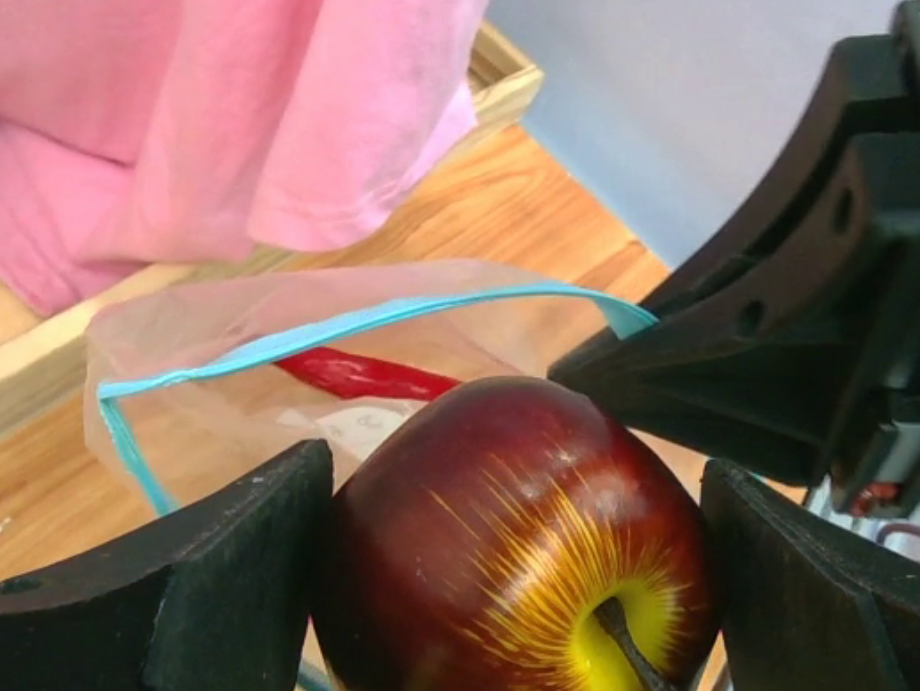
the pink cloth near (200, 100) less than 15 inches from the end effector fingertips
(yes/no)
Yes.
